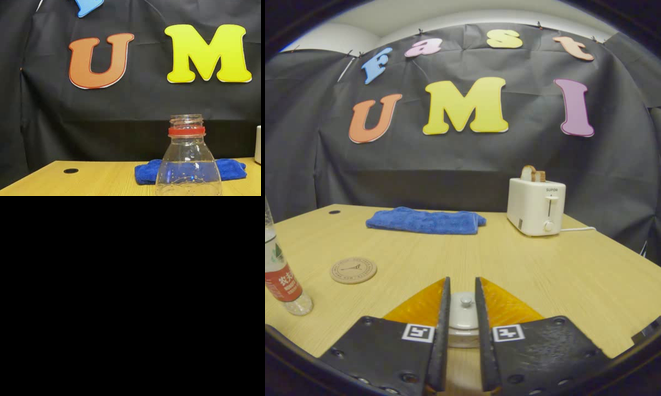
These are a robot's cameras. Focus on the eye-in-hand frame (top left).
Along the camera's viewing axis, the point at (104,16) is 884 millimeters out.
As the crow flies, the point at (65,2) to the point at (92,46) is 431 millimeters.
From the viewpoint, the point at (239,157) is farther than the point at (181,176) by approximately 523 millimeters.
